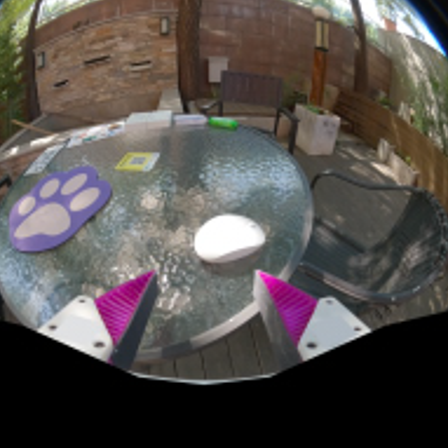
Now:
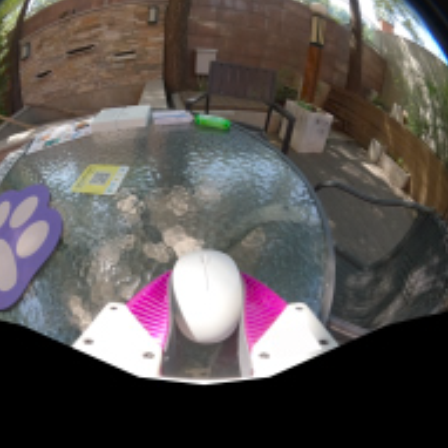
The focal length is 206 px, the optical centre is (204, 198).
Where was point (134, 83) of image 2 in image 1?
[151, 92]
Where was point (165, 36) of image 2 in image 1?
[178, 46]
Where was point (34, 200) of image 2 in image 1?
[83, 176]
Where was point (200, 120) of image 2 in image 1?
[213, 121]
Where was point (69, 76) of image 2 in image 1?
[86, 85]
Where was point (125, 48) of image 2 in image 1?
[140, 58]
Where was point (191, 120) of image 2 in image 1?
[205, 122]
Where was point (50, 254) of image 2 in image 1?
[102, 206]
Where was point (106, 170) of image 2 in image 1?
[142, 155]
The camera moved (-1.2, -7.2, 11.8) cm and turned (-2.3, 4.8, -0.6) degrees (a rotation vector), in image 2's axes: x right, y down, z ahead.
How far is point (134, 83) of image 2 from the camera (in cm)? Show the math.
In image 1: (151, 92)
Lens distortion: too large to triangulate
Estimated depth ≈ 261.5 cm
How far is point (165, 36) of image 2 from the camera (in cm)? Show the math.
In image 1: (178, 46)
Lens distortion: too large to triangulate
Estimated depth ≈ 220.4 cm
